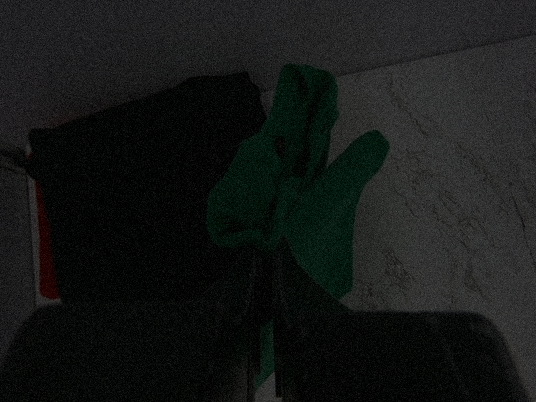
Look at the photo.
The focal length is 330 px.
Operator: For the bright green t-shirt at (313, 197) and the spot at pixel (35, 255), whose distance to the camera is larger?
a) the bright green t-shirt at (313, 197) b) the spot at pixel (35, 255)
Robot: b) the spot at pixel (35, 255)
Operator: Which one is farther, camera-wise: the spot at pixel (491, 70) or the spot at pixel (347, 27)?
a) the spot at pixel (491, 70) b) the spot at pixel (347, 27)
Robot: a) the spot at pixel (491, 70)
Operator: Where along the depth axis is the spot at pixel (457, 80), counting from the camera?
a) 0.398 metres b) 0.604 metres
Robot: a) 0.398 metres
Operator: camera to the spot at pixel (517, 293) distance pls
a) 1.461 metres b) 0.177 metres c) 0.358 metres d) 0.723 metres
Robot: c) 0.358 metres
